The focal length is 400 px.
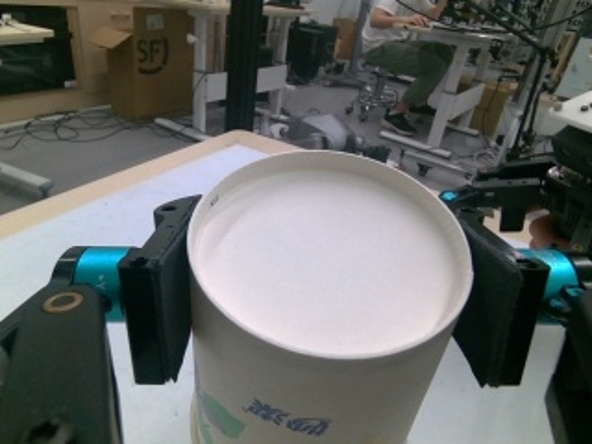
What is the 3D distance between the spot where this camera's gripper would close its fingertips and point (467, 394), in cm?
24.5

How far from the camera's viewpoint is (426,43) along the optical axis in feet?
9.047

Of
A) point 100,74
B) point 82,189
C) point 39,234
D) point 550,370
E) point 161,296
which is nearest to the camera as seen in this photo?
point 161,296

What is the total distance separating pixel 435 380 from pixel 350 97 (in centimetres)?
371.5

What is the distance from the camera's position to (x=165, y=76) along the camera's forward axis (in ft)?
8.078

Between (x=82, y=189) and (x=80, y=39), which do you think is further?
(x=80, y=39)

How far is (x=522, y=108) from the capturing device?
1.654 meters

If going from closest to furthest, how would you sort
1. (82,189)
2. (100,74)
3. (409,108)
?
(82,189)
(100,74)
(409,108)

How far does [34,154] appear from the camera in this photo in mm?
1943

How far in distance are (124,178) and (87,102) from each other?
8.142ft

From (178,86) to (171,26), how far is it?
1.180 feet

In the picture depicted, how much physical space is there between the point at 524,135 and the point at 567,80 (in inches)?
116.74

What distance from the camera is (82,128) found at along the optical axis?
7.555ft

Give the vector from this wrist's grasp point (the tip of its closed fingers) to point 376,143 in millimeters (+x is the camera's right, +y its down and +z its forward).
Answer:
(525, -529, 2576)

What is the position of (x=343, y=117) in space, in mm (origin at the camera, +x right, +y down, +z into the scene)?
(364, -817, 3155)

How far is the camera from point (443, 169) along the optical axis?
2.428 meters

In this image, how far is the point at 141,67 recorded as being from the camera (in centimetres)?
230.7

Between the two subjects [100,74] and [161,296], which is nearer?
[161,296]

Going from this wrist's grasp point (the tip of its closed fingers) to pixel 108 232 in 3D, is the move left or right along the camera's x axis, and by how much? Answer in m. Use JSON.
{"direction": "left", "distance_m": 0.195}

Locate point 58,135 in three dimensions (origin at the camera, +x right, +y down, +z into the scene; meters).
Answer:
(-1.328, -0.481, 2.171)

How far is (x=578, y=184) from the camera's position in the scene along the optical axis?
0.956 feet

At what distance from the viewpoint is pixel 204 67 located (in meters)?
2.142

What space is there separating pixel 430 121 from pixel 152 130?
2.051 meters

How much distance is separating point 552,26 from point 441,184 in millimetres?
1012

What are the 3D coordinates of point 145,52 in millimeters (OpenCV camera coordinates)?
(-879, -986, 2289)

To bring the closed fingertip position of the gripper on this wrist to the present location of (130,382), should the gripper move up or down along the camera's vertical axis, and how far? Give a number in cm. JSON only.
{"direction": "down", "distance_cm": 9.9}

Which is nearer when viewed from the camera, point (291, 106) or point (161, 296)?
point (161, 296)
